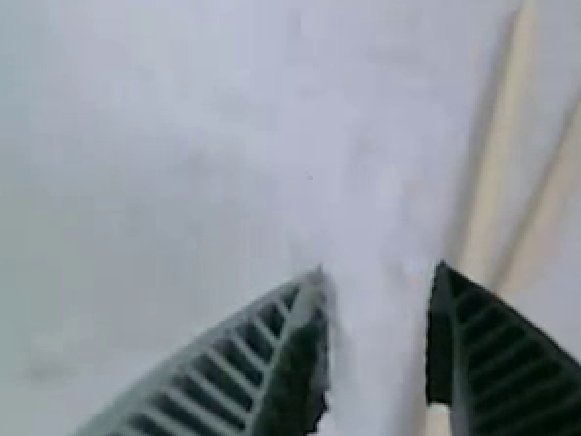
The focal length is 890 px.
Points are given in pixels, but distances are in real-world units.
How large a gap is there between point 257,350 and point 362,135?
0.08 meters

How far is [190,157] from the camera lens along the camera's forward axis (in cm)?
19.7

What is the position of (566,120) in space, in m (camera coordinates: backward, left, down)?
(-0.181, -0.057, -0.020)

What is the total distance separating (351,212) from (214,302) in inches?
1.39

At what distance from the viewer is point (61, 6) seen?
0.669 ft

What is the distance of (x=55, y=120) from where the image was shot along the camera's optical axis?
20.4 cm

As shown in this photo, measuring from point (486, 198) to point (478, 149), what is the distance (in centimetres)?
1.0

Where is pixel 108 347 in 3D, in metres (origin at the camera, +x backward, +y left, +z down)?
(-0.200, 0.039, 0.027)

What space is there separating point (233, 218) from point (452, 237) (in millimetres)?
47

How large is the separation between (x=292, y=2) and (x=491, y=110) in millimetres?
50

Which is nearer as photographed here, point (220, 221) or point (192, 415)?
point (192, 415)

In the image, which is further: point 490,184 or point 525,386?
point 490,184

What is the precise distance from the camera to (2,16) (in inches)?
8.14

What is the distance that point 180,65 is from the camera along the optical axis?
19.8cm

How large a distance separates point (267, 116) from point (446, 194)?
4.3 centimetres

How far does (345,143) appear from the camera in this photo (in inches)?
7.49

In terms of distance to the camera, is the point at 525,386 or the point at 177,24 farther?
the point at 177,24

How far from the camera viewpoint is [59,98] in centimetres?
20.4

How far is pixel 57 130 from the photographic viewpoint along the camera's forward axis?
0.20 metres

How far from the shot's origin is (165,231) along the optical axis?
19.8 cm

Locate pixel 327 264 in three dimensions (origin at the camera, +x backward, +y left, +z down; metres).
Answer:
(-0.191, -0.008, 0.010)
